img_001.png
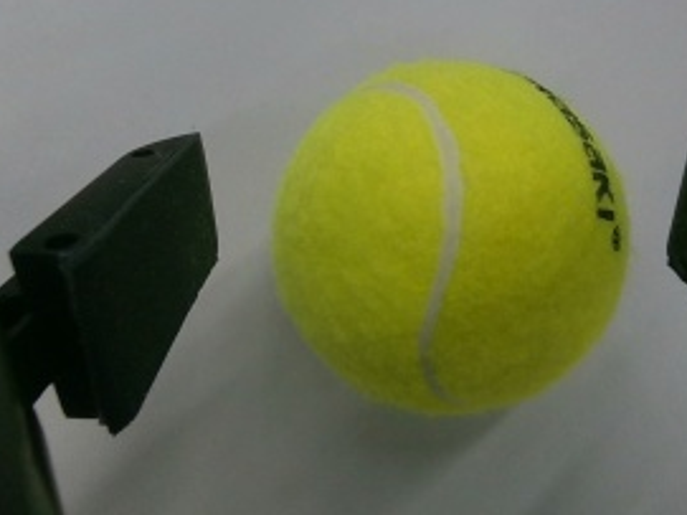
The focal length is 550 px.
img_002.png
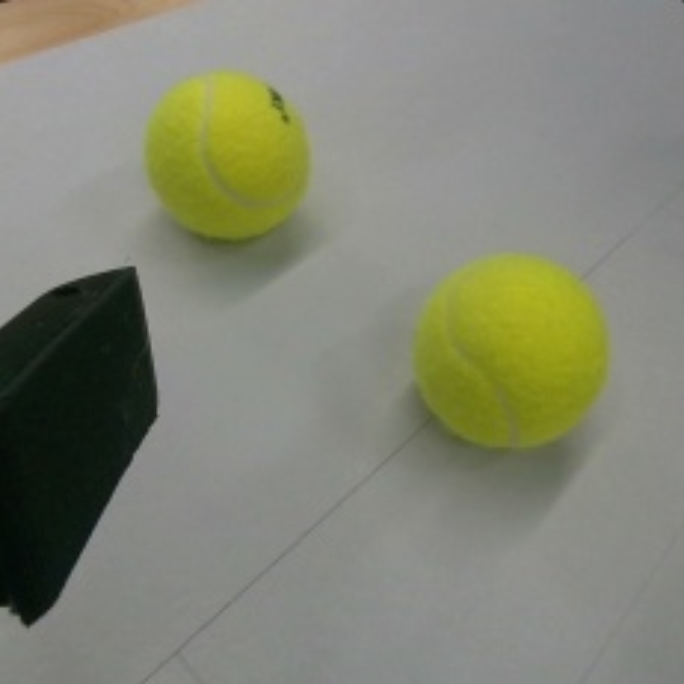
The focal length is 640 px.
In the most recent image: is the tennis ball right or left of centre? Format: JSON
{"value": "left"}
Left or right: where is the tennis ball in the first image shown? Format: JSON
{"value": "right"}
